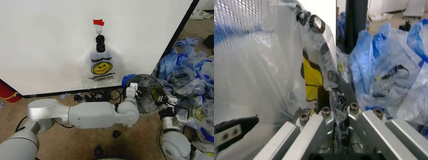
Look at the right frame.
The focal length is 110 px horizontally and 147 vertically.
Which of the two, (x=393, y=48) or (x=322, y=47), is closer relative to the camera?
(x=322, y=47)

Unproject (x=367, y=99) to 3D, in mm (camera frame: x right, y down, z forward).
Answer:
(223, 69, 525)

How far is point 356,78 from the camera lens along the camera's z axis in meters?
0.663

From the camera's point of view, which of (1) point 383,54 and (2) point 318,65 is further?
(1) point 383,54

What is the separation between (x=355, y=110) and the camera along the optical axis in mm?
89

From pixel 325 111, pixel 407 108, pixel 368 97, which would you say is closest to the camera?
pixel 325 111

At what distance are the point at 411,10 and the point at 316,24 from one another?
277.3 cm

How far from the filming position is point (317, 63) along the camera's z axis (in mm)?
103

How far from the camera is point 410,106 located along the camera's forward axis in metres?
0.404

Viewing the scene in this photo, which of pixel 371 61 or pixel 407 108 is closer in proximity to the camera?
pixel 407 108

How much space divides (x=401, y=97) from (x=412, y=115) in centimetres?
7.4

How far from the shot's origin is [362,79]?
0.660m

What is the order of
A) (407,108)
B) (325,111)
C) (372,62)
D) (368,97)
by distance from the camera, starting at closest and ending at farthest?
(325,111) → (407,108) → (368,97) → (372,62)

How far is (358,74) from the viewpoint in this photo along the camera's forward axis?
659mm

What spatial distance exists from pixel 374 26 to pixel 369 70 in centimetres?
167.9

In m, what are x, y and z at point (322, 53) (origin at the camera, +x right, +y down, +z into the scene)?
(0.001, -0.017, 0.093)

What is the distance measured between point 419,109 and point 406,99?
0.140 ft

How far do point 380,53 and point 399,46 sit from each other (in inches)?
4.06

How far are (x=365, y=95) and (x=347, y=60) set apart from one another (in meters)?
0.240

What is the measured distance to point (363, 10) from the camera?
0.947 m

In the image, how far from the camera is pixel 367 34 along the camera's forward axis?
64.0 cm

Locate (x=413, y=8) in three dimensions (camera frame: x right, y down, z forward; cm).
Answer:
(172.7, -99.8, 204.1)

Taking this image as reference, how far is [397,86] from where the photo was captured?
461 mm
